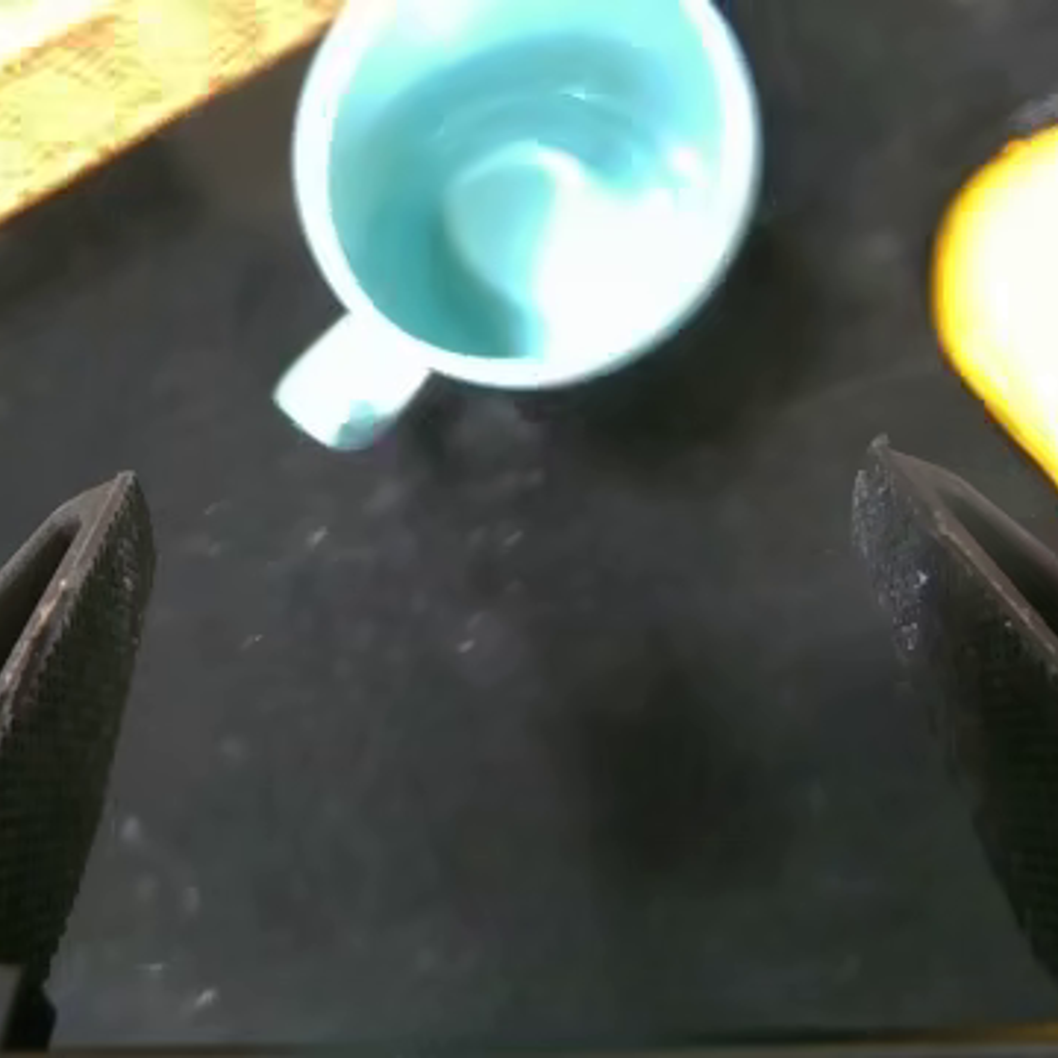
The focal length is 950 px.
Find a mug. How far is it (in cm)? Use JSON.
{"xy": [524, 130], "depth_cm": 24.9}
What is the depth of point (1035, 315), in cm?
20.9
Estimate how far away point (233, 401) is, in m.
0.274
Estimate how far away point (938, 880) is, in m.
0.260
